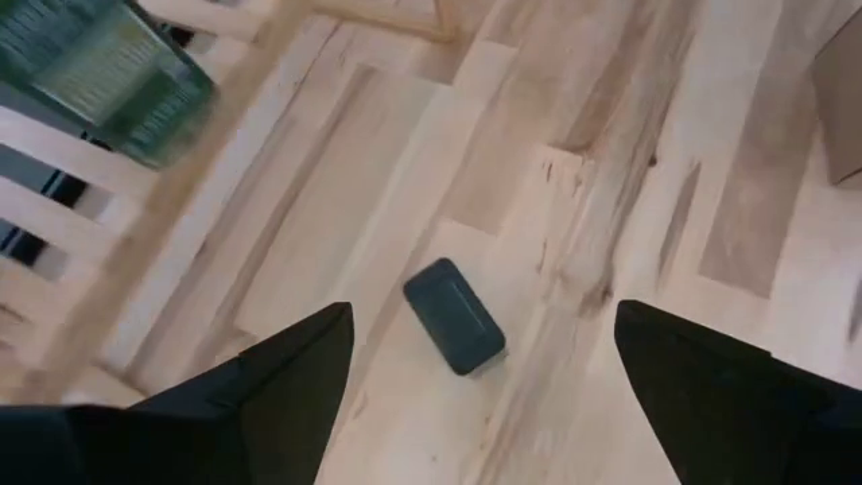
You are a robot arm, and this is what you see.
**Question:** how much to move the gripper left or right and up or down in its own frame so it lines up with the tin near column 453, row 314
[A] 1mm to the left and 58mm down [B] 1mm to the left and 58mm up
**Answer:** [A]

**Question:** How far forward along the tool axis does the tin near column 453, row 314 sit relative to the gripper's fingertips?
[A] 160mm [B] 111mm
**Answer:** [B]

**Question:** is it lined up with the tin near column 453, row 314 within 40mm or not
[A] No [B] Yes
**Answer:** [A]

